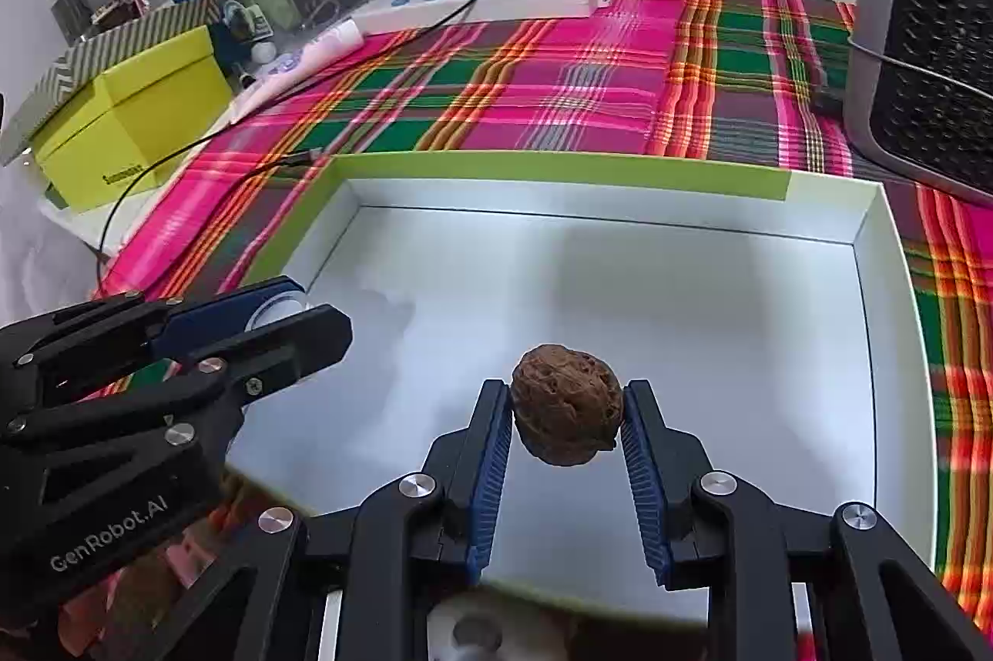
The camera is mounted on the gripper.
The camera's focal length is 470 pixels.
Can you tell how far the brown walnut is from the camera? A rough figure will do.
4 inches
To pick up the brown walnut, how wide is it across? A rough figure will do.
1 inch
